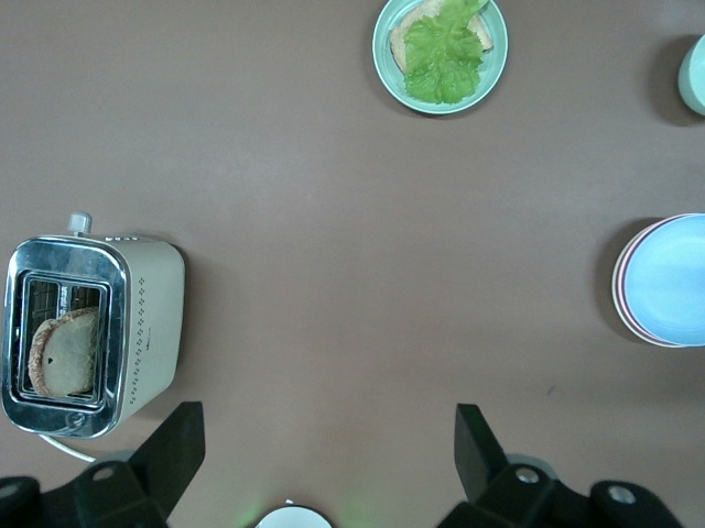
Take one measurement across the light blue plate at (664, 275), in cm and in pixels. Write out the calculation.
Physical size ≈ 17.5 cm
Opposite edges: (664, 224), (664, 339)
Size in the image = 339 - 224 = 115 px
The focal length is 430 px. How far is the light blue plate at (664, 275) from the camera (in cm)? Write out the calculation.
Distance = focal length · physical size / size in the image = 430 · 17.5 / 115 = 65.4 cm
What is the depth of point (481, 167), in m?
0.657
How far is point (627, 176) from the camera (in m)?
0.654
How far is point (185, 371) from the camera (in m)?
0.689
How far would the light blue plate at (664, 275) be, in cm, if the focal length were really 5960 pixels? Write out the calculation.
Distance = focal length · physical size / size in the image = 5960 · 17.5 / 115 = 907.0 cm
